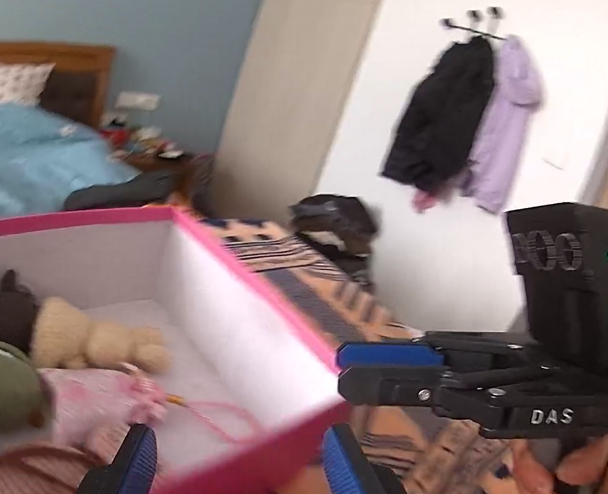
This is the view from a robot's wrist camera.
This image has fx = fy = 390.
(1) Is the spot at pixel (365, 434) more in the foreground than the spot at pixel (528, 161)?
Solution: Yes
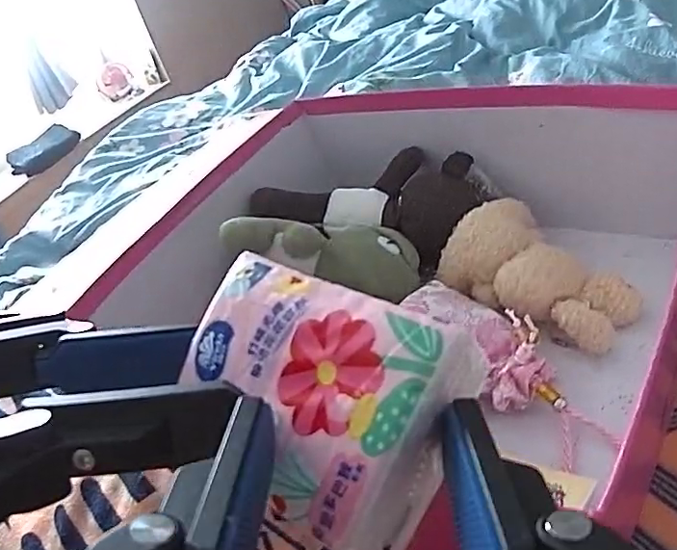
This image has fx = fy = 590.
(2) Is the spot at pixel (117, 195) more in the foreground than the spot at pixel (20, 215)?
Solution: Yes
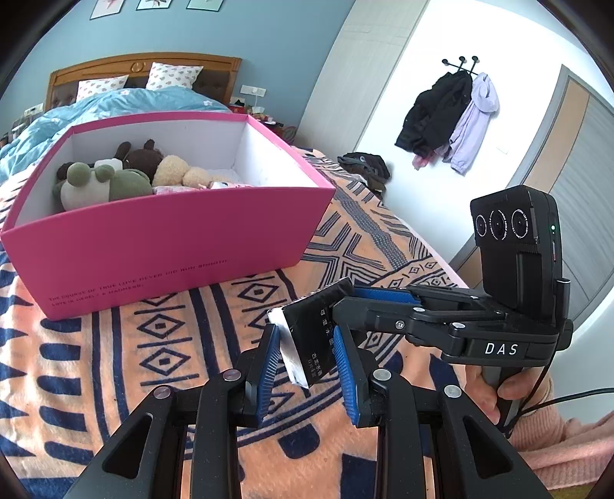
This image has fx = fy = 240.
(3) Is the spot at pixel (365, 291) more in the foreground than the spot at pixel (193, 301)?
Solution: Yes
